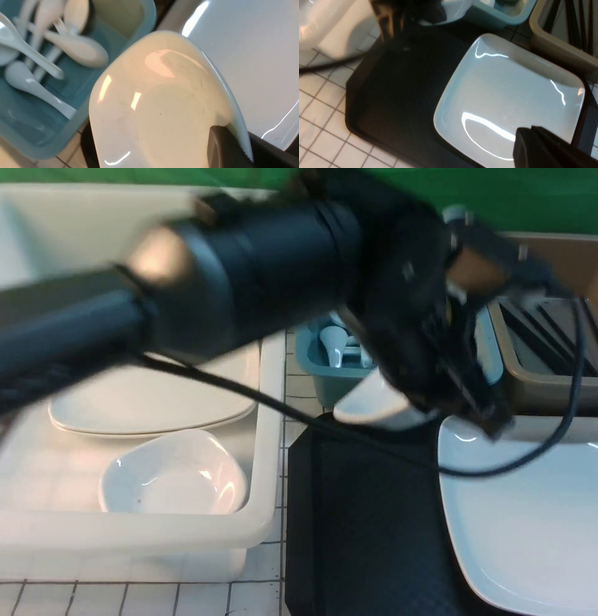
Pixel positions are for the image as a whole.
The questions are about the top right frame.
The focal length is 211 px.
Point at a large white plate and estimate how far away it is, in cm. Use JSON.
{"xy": [509, 97], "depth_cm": 41.7}
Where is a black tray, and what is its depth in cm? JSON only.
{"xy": [397, 93], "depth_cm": 40.6}
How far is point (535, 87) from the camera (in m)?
0.43
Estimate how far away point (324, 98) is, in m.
0.40
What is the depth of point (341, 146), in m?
0.37
